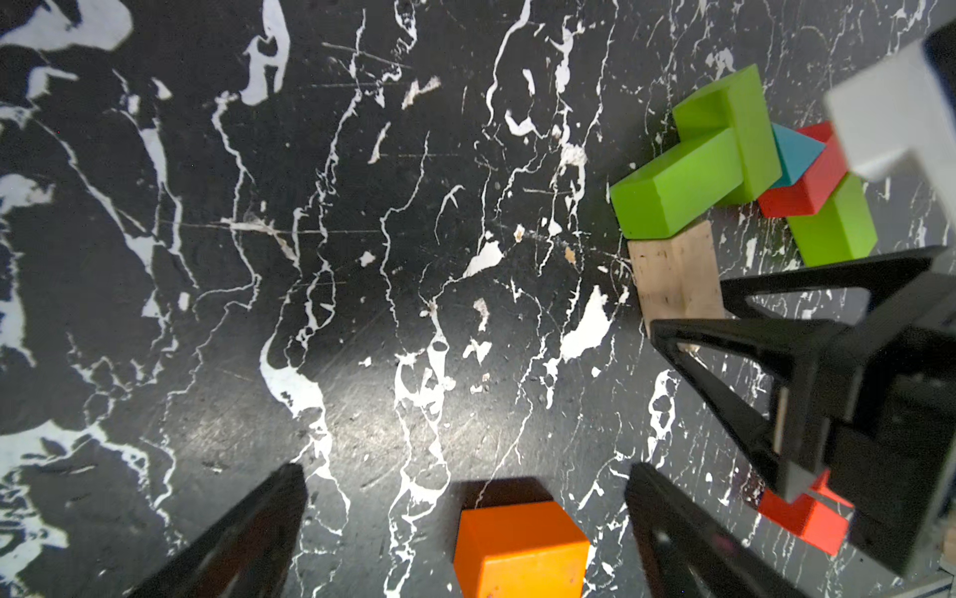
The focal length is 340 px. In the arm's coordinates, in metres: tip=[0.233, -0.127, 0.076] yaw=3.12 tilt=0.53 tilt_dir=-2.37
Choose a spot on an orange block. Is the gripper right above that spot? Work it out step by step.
Orange block: pixel (523, 546)
Going straight down, the gripper lands at: (414, 396)
Gap right in the picture ≈ 0.042 m
Gap up in the picture ≈ -0.063 m
Picture right, in the arm's axes = (cos(yaw), sin(yaw)) = (cos(3.12), sin(3.12)) = (-1.000, 0.022)
Picture up, in the arm's axes = (-sin(yaw), cos(yaw)) = (-0.022, -1.000)
Move = gap right × picture right + gap up × picture up = 0.042 × (-1.000, 0.022) + (-0.063) × (-0.022, -1.000) = (-0.041, 0.064) m
Goal = tip + move = (0.233, -0.127) + (-0.041, 0.064) = (0.192, -0.063) m
Distance to move = √((-0.041)² + 0.064²) = 0.076 m
Lined up (within 0.02 m)? 0.076 ≥ 0.02, so no
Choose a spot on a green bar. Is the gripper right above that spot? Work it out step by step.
Green bar: pixel (668, 192)
Going straight down, the gripper lands at: (414, 396)
Gap right in the picture ≈ 0.117 m
Gap up in the picture ≈ 0.089 m
Picture right, in the arm's axes = (cos(yaw), sin(yaw)) = (cos(3.12), sin(3.12)) = (-1.000, 0.022)
Picture up, in the arm's axes = (-sin(yaw), cos(yaw)) = (-0.022, -1.000)
Move = gap right × picture right + gap up × picture up = 0.117 × (-1.000, 0.022) + 0.089 × (-0.022, -1.000) = (-0.119, -0.086) m
Goal = tip + move = (0.233, -0.127) + (-0.119, -0.086) = (0.114, -0.213) m
Distance to move = √((-0.119)² + (-0.086)²) = 0.147 m
Lined up (within 0.02 m)? 0.147 ≥ 0.02, so no
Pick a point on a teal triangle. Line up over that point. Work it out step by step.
Teal triangle: pixel (798, 150)
Going straight down, the gripper lands at: (414, 396)
Gap right in the picture ≈ 0.217 m
Gap up in the picture ≈ 0.116 m
Picture right, in the arm's axes = (cos(yaw), sin(yaw)) = (cos(3.12), sin(3.12)) = (-1.000, 0.022)
Picture up, in the arm's axes = (-sin(yaw), cos(yaw)) = (-0.022, -1.000)
Move = gap right × picture right + gap up × picture up = 0.217 × (-1.000, 0.022) + 0.116 × (-0.022, -1.000) = (-0.220, -0.111) m
Goal = tip + move = (0.233, -0.127) + (-0.220, -0.111) = (0.013, -0.238) m
Distance to move = √((-0.220)² + (-0.111)²) = 0.246 m
Lined up before moving (within 0.02 m)? 0.246 ≥ 0.02, so no
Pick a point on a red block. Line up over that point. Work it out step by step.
Red block: pixel (798, 200)
Going straight down, the gripper lands at: (414, 396)
Gap right in the picture ≈ 0.237 m
Gap up in the picture ≈ 0.091 m
Picture right, in the arm's axes = (cos(yaw), sin(yaw)) = (cos(3.12), sin(3.12)) = (-1.000, 0.022)
Picture up, in the arm's axes = (-sin(yaw), cos(yaw)) = (-0.022, -1.000)
Move = gap right × picture right + gap up × picture up = 0.237 × (-1.000, 0.022) + 0.091 × (-0.022, -1.000) = (-0.239, -0.086) m
Goal = tip + move = (0.233, -0.127) + (-0.239, -0.086) = (-0.006, -0.213) m
Distance to move = √((-0.239)² + (-0.086)²) = 0.254 m
Lined up before moving (within 0.02 m)? 0.254 ≥ 0.02, so no
